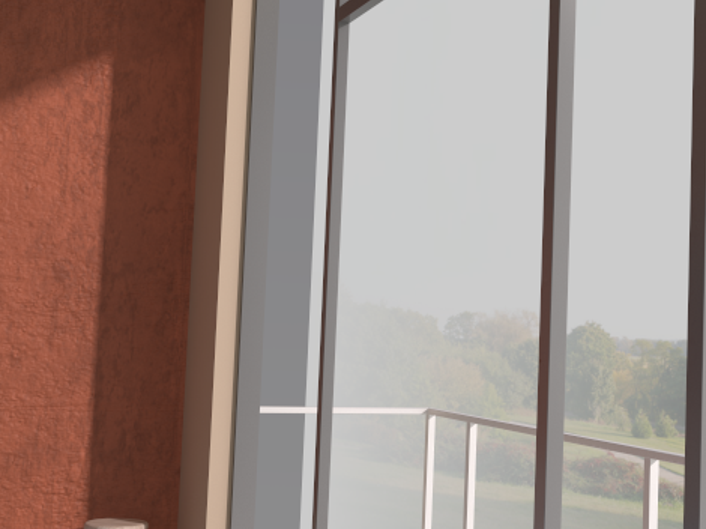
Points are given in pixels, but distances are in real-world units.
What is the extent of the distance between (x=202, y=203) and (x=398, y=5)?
18248 millimetres

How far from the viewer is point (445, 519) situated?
2239cm

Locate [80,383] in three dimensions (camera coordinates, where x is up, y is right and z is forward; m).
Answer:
(-0.48, -1.09, 5.57)

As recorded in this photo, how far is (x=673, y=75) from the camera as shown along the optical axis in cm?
2134

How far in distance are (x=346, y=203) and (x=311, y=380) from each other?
3140 millimetres

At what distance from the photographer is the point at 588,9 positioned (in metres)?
21.9

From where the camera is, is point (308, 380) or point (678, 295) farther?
point (308, 380)

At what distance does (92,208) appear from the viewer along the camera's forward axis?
18.4 feet

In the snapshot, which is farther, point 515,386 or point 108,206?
point 515,386

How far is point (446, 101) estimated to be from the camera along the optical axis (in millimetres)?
22803

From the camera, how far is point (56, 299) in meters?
5.55

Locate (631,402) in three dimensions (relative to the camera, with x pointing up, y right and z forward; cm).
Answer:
(-223, 450, 2131)

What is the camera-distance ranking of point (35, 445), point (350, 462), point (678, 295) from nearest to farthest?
point (35, 445), point (678, 295), point (350, 462)

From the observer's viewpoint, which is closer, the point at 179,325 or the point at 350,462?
the point at 179,325

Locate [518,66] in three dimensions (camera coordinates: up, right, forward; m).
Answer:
(3.35, 2.81, 22.36)

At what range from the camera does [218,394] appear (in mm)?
5143

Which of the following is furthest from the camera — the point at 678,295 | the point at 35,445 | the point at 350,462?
the point at 350,462

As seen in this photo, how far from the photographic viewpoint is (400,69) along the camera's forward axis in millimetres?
23176

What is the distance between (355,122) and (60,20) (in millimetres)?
17946

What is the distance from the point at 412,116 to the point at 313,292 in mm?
3529

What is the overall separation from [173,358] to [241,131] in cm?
107

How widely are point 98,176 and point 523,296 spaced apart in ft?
55.6

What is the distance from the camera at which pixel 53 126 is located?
5.57 metres
